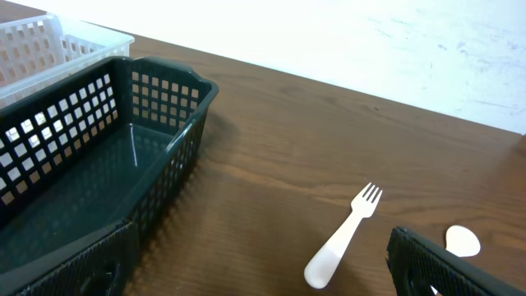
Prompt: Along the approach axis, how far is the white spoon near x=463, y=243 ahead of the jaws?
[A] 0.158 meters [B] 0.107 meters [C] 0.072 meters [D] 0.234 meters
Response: A

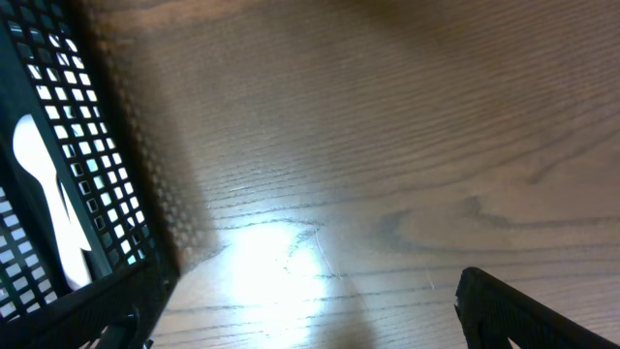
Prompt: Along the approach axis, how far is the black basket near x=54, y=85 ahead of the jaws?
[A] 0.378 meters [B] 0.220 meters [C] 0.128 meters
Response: C

